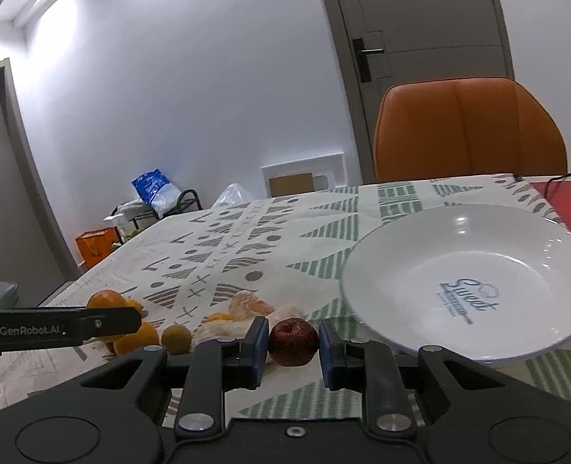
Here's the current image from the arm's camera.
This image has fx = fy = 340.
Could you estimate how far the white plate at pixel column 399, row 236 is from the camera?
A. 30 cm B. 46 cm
A
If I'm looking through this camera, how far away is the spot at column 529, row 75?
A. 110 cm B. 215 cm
A
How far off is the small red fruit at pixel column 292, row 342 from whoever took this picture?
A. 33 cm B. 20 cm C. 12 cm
C
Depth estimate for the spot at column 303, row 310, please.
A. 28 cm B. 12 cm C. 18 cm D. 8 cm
A
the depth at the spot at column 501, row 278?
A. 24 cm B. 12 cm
A
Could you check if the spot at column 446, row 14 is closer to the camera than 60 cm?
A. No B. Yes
A
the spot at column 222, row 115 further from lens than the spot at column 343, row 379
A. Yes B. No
A
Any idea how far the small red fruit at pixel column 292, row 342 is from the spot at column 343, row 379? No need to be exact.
3 cm.
